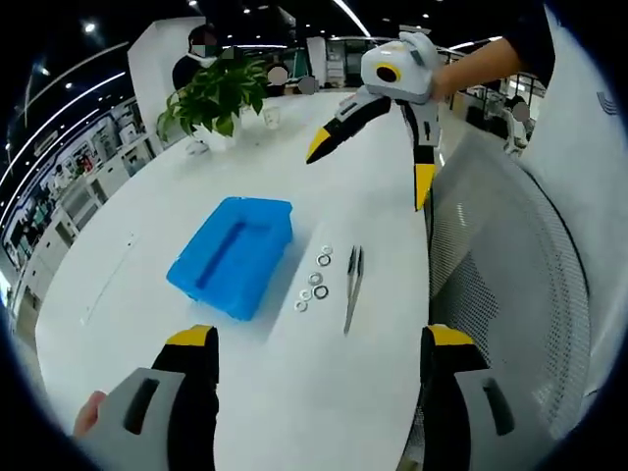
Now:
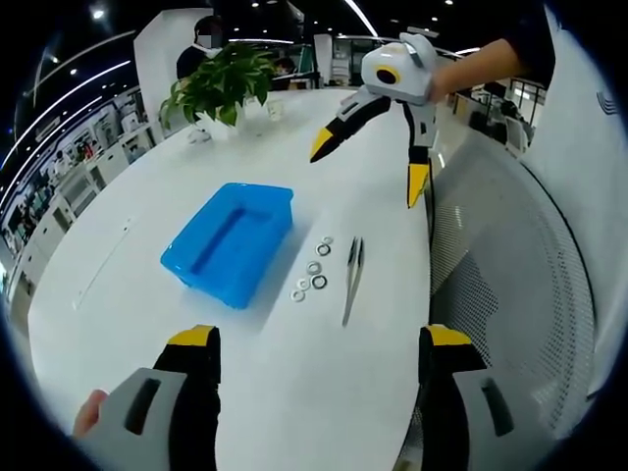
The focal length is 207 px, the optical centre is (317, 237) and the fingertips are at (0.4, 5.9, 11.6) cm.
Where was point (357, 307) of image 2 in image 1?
[358, 315]
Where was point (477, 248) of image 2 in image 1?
[476, 248]
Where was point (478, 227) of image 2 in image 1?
[477, 225]
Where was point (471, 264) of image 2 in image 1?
[471, 265]
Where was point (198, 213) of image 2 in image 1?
[201, 229]
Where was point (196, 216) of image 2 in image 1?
[199, 232]
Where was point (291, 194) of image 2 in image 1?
[291, 207]
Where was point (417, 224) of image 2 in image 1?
[416, 228]
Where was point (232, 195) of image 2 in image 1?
[232, 210]
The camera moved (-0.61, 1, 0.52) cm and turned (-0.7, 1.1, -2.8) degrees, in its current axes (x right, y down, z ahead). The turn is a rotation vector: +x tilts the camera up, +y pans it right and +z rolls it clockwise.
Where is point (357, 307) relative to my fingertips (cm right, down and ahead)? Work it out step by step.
In image 1: (358, 315)
Lens distortion: small
With the camera's turn undone = (358, 315) rotated by (0.7, -1.1, 2.8) degrees = (350, 314)
Parallax in x = 350 - 357 = -7 px, too small to triangulate
Depth: about 21.2 cm
Right of the camera: about 4.4 cm
Down from the camera: about 7.6 cm
From the fingertips = (right, down, depth) - fingertips = (4.4, 7.6, 21.2) - (0.4, 5.9, 11.6) = (4.0, 1.7, 9.6) cm
Is that point where the fingertips would close? no
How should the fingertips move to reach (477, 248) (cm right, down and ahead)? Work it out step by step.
In image 1: (476, 248)
Lens distortion: too large to triangulate
Depth: about 22.7 cm
Right of the camera: about 22.4 cm
Down from the camera: about 1.6 cm
From the fingertips = (right, down, depth) - fingertips = (22.4, 1.6, 22.7) - (0.4, 5.9, 11.6) = (22.0, -4.3, 11.1) cm
Is that point where the fingertips would close? no
